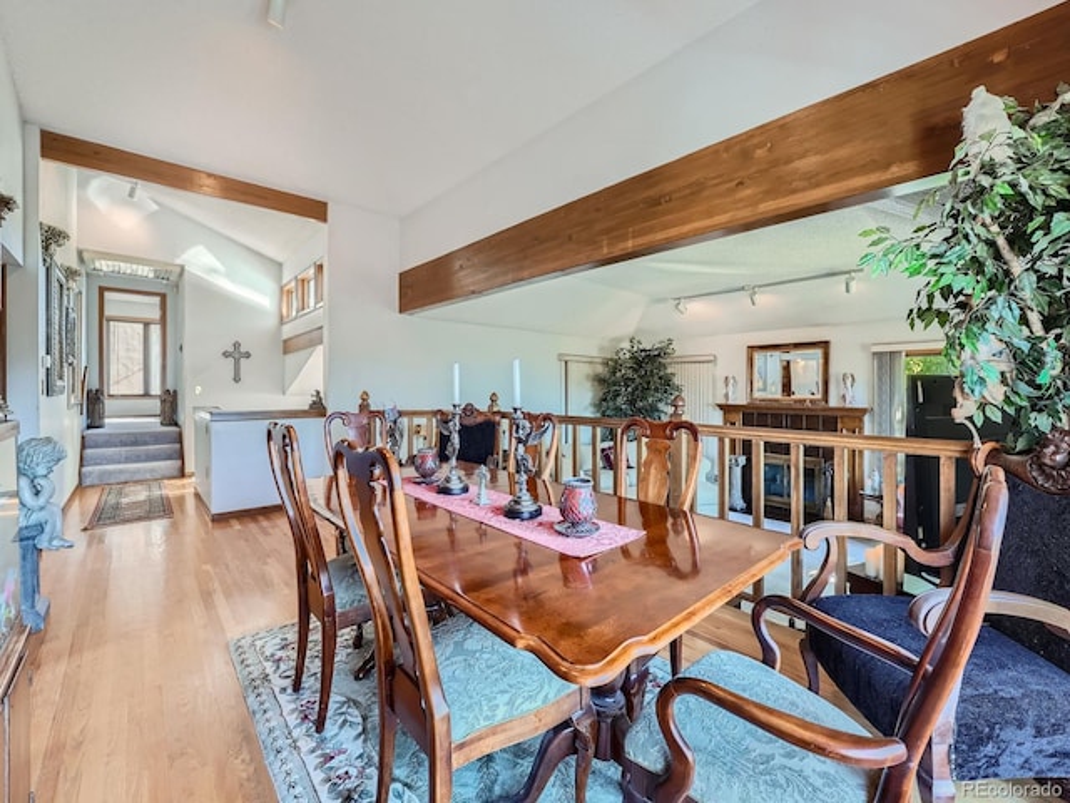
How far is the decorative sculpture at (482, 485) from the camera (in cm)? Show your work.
Edge pixels: (482, 464), (481, 506)
Physical size ≈ 16.6 cm
Apparent size = √((482 - 481)² + (506 - 464)²) = 42 px
Focal length ≈ 480 px
Distance from the camera = focal length · physical size / apparent size = 480 · 16.6 / 42 = 189.7 cm
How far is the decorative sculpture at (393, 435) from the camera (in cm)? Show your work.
Edge pixels: (393, 405), (398, 458)
Physical size ≈ 25.6 cm
Apparent size = √((398 - 393)² + (458 - 405)²) = 53 px
Distance from the camera = focal length · physical size / apparent size = 480 · 25.6 / 53 = 231.8 cm
